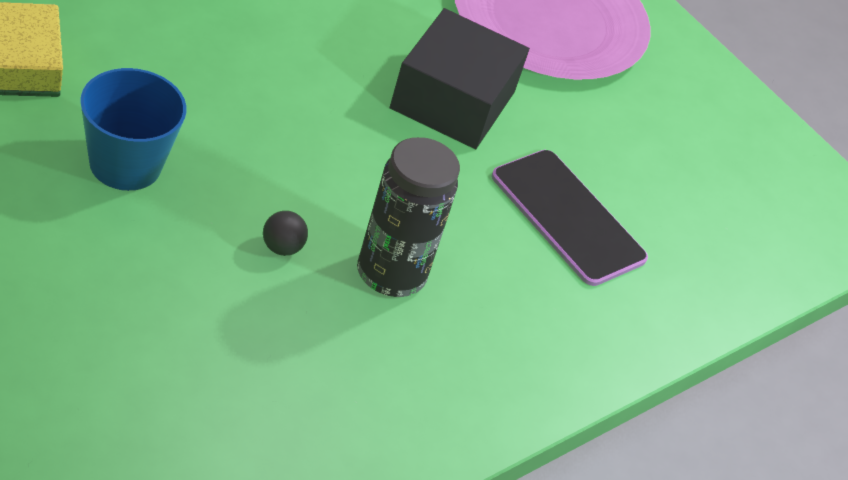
Estimate how far from the lens the cup located at (x=133, y=117) is. (in meters) Roughly is fine.

1.6

how far between the cup located at (x=133, y=117) and the ball located at (x=285, y=233)
(in meters) Roughly is fine.

0.2

Estimate depth: the ball located at (x=285, y=233). (in meters) Roughly is fine.

1.6

